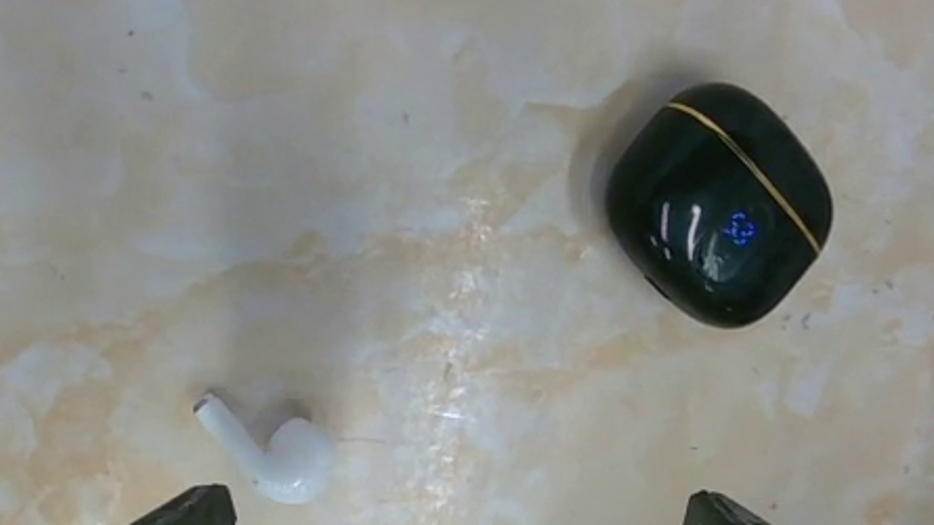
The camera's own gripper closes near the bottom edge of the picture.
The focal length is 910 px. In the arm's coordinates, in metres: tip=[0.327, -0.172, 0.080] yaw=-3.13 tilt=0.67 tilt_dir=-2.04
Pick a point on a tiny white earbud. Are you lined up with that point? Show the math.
Tiny white earbud: pixel (290, 467)
Going straight down, the gripper lands at: (353, 408)
Error right in the image ≈ -0.015 m
Error up in the image ≈ -0.012 m
Image right, in the arm's axes = (cos(yaw), sin(yaw)) = (cos(-3.13), sin(-3.13)) = (-1.000, -0.012)
Image up, in the arm's axes = (-sin(yaw), cos(yaw)) = (0.012, -1.000)
Move = error right * image right + error up * image up = -0.015 * (-1.000, -0.012) + (-0.012) * (0.012, -1.000) = (0.015, 0.012) m
Goal = tip + move = (0.327, -0.172) + (0.015, 0.012) = (0.342, -0.160) m
Length of the move = sqrt(0.015^2 + 0.012^2) = 0.019 m
Lined up (within 0.02 m)? 0.019 < 0.02, so yes
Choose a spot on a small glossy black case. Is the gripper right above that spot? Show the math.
Small glossy black case: pixel (716, 200)
Going straight down, the gripper lands at: (353, 408)
Error right in the image ≈ 0.076 m
Error up in the image ≈ 0.047 m
Image right, in the arm's axes = (cos(yaw), sin(yaw)) = (cos(-3.13), sin(-3.13)) = (-1.000, -0.012)
Image up, in the arm's axes = (-sin(yaw), cos(yaw)) = (0.012, -1.000)
Move = error right * image right + error up * image up = 0.076 * (-1.000, -0.012) + 0.047 * (0.012, -1.000) = (-0.075, -0.048) m
Goal = tip + move = (0.327, -0.172) + (-0.075, -0.048) = (0.252, -0.220) m
Length of the move = sqrt((-0.075)^2 + (-0.048)^2) = 0.089 m
Lined up (within 0.02 m)? 0.089 >= 0.02, so no
